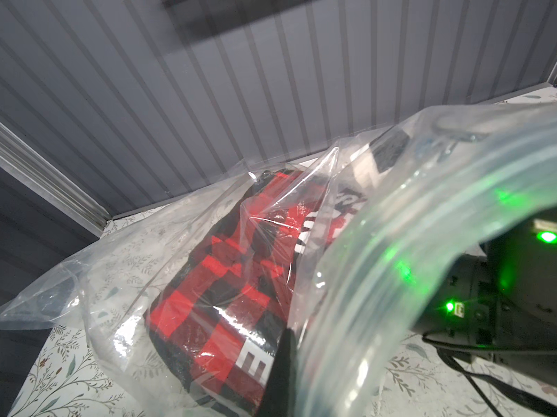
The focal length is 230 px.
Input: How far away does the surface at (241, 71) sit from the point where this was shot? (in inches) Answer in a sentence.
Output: Seen from the camera, the surface at (241, 71) lies at a depth of 17.7 in.
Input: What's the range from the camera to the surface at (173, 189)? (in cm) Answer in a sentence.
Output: The z-distance from the camera to the surface at (173, 189) is 62.8 cm.
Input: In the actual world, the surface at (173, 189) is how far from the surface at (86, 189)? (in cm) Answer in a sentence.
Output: The segment joining the surface at (173, 189) and the surface at (86, 189) has a length of 19.9 cm.
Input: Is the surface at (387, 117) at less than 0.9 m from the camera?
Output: yes
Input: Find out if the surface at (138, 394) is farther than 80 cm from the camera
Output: no
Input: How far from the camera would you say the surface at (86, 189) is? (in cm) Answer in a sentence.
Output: From where the picture was taken, the surface at (86, 189) is about 60.7 cm away.
